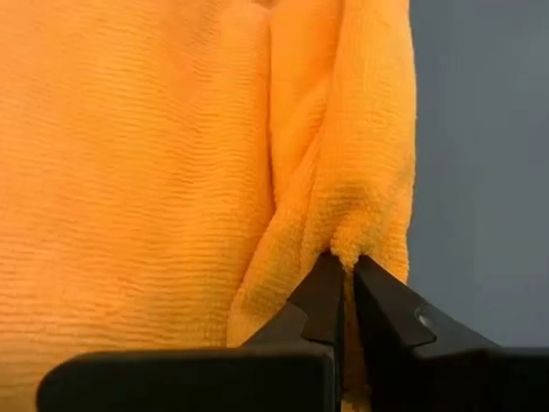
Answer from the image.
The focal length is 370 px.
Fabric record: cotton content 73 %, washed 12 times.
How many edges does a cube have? A cube has 12 edges.
Compute the depth of the cloth at x=345, y=235 in camera coordinates. 9.9 cm.
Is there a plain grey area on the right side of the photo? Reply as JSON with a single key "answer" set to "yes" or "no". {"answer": "yes"}
Looking at this photo, what's the depth of the spot at x=460, y=286? 17.2 cm.
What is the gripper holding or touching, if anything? The gripper is pinching a fold of the orange cloth.
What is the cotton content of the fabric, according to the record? 73 %
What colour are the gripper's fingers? Black
